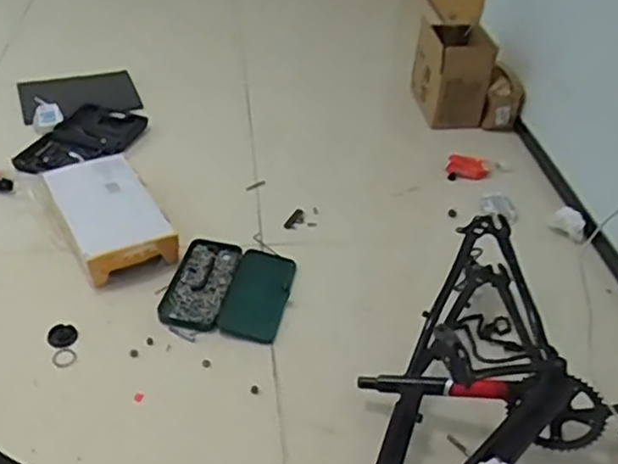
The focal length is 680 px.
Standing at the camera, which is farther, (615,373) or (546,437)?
(615,373)

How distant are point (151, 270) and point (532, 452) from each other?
2.659 ft

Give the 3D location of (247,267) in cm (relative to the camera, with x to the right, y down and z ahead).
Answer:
(-13.0, 7.6, 145.2)

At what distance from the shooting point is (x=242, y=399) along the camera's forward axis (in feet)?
4.051

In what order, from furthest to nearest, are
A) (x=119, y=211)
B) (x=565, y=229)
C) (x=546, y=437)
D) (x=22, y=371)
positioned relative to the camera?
(x=565, y=229) → (x=119, y=211) → (x=22, y=371) → (x=546, y=437)

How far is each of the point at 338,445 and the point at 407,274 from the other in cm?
63.3

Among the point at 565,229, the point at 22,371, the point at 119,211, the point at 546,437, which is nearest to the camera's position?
the point at 546,437

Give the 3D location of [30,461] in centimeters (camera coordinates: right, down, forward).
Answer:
(-46.0, 37.8, 111.6)

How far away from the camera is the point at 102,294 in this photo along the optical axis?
4.584ft

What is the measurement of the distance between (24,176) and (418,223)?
0.976 meters

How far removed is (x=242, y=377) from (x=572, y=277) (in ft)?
2.507

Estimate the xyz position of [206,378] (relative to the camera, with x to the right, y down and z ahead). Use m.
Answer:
(-0.190, 0.271, 1.257)

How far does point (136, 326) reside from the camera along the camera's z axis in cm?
133.4

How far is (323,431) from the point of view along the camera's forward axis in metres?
1.188

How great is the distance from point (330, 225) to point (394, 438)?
0.664 meters

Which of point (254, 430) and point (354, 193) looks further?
point (354, 193)

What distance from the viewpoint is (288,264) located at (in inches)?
58.32

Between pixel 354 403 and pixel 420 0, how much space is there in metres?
1.766

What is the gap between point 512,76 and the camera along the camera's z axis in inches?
73.55

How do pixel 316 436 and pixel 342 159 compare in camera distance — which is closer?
pixel 316 436

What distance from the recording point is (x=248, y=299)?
4.569 ft

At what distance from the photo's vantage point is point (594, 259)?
1.508m

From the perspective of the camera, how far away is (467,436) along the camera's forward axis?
1.229 meters
